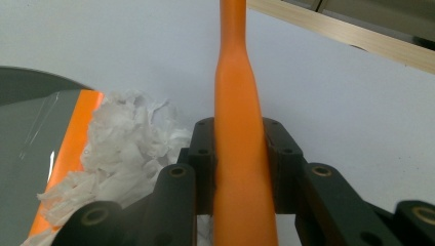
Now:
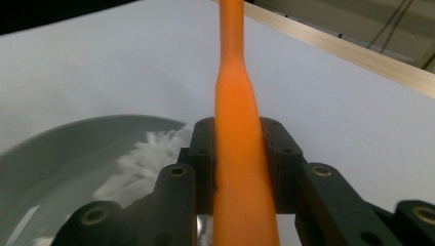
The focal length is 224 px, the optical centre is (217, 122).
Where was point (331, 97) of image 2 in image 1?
[201, 30]
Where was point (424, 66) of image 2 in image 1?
[316, 10]
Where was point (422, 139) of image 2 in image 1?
[271, 53]
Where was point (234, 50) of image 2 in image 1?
moved
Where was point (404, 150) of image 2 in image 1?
[257, 63]
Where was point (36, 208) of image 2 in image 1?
out of view
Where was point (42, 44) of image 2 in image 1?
out of view
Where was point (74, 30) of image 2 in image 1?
out of view
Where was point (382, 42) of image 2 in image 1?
out of view
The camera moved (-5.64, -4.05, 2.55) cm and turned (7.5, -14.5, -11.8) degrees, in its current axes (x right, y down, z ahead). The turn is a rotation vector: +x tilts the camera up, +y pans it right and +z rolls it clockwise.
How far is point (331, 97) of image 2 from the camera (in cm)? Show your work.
Same point in image 1: (201, 30)
Lens distortion: small
With the camera's turn undone = (201, 30) rotated by (-7.5, 14.5, 11.8) degrees = (273, 65)
Disparity in x = 273 - 331 = -58 px
Pixels from centre = 273 - 217 = 56 px
Depth = (focal length * move right - pixels from centre * move ahead) / disparity = (224 * (-5.64) - 56 * 2.55) / (-58) = (-1263.36 - 142.8) / (-58) = -1406.16 / (-58) = 24.2 cm
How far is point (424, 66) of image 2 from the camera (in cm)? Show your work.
Same point in image 1: (316, 10)
Lens distortion: small
With the camera's turn undone = (316, 10) rotated by (-7.5, 14.5, 11.8) degrees = (408, 60)
Disparity in x = 408 - 424 = -16 px
Pixels from centre = 408 - 217 = 191 px
Depth = (focal length * move right - pixels from centre * move ahead) / disparity = (224 * (-5.64) - 191 * 2.55) / (-16) = (-1263.36 - 487.05) / (-16) = -1750.41 / (-16) = 109.4 cm
